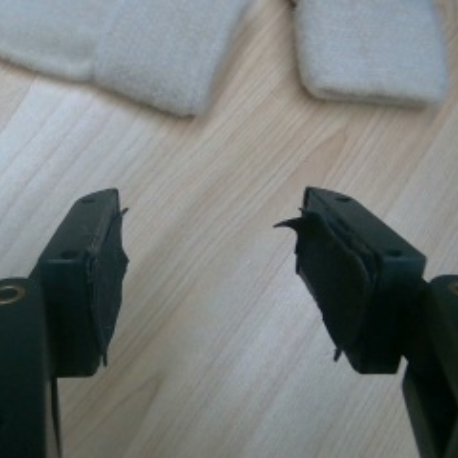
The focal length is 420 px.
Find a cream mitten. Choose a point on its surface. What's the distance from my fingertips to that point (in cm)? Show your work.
Where the fingertips would meet: at (201, 211), depth ~ 10.8 cm
Cream mitten: at (369, 42), depth ~ 19.3 cm
Ahead = object depth - fingertip depth = 19.3 - 10.8 = 8.5 cm
Right of the fingertips ~ 8.2 cm
Down from the fingertips ~ -8.3 cm
Total distance = sqrt(ahead**2 + right**2 + down**2) = sqrt(8.5**2 + 8.2**2 + (-8.3)**2) = 14.4 cm
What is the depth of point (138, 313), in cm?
16.7
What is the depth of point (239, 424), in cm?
16.0
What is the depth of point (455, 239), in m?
0.194
